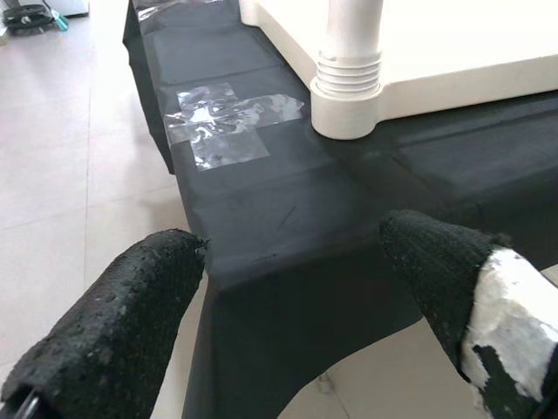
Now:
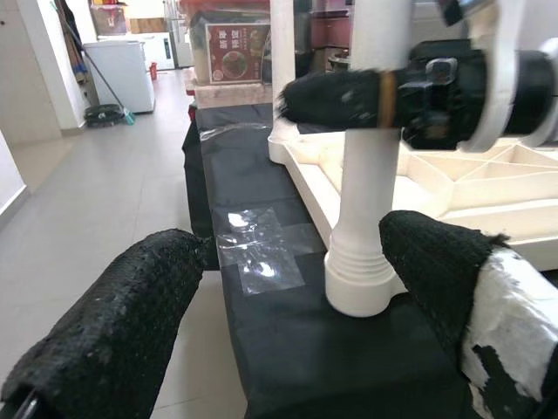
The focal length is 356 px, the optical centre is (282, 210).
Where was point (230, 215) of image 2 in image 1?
[180, 93]
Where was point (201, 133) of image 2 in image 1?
[139, 13]
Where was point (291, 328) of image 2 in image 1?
[258, 199]
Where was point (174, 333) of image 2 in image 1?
on the gripper
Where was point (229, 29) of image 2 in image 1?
out of view
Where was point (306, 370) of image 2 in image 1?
[278, 239]
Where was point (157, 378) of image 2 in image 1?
on the gripper
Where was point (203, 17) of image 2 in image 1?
out of view
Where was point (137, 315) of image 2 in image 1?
on the gripper
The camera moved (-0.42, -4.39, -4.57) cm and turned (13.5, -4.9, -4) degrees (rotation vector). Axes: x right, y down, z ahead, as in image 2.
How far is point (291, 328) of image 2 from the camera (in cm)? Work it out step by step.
Match in image 1: (258, 199)
Lens distortion: small
Without the rotation = (258, 199) rotated by (-13.5, 4.9, 4) degrees = (286, 283)
Shift in y = 283 - 328 = -45 px
Pixels from centre = 283 - 210 = 73 px
Depth = (focal length * move down - pixels from centre * move ahead) / shift = (356 * (-4.39) - 73 * (-4.57)) / (-45) = (-1562.84 - (-333.61)) / (-45) = -1229.23 / (-45) = 27.3 cm
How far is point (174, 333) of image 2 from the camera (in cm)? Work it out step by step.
Match in image 1: it moves with the camera, so can't triangulate
Estimated depth: about 8.5 cm
